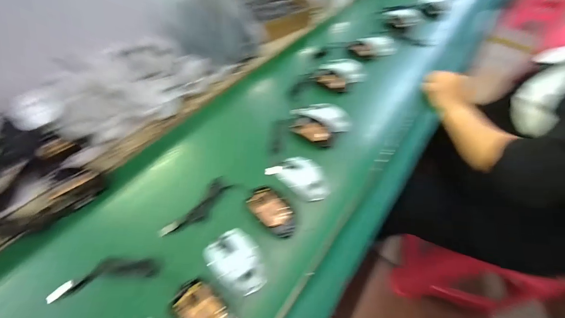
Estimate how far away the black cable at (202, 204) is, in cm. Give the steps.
Endpoints: (162, 237), (223, 180)
True size ≈ 14.7 cm
Size in the image = √((223 - 162)² + (237 - 180)²) = 83 px
Focal length ≈ 250 px
Depth = focal length · true size / size in the image = 250 · 14.7 / 83 = 44.3 cm
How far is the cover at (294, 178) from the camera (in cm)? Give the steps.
Endpoints: (264, 169), (329, 193)
True size ≈ 13.5 cm
Size in the image = √((329 - 264)² + (193 - 169)²) = 69 px
Depth = focal length · true size / size in the image = 250 · 13.5 / 69 = 48.9 cm
